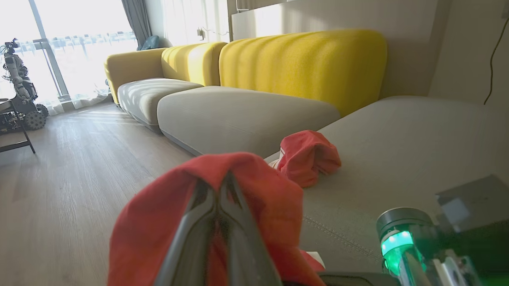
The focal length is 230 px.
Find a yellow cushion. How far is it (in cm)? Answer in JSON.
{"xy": [319, 65], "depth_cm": 118.4}
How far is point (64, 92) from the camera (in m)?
3.260
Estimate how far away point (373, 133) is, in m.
0.742
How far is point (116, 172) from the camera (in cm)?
145.4
